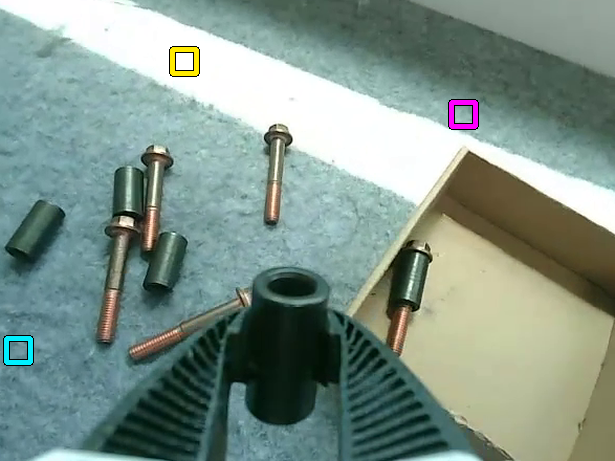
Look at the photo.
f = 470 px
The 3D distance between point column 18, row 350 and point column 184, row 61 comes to 9.3 inches.
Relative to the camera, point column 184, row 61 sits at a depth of 14.6 inches.
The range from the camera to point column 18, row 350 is 10.0 inches.
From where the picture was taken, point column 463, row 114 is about 15.1 inches away.
